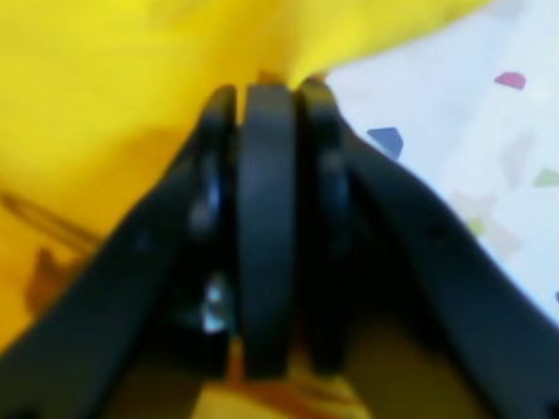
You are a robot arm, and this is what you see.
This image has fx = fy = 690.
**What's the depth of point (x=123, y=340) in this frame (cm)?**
~6.9 centimetres

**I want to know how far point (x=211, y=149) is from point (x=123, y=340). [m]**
~0.036 metres

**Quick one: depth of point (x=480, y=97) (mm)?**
~172 millimetres

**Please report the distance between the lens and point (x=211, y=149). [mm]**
~98 millimetres

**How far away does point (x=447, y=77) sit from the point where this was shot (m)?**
~0.173 metres

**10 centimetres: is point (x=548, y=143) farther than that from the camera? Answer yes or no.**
Yes

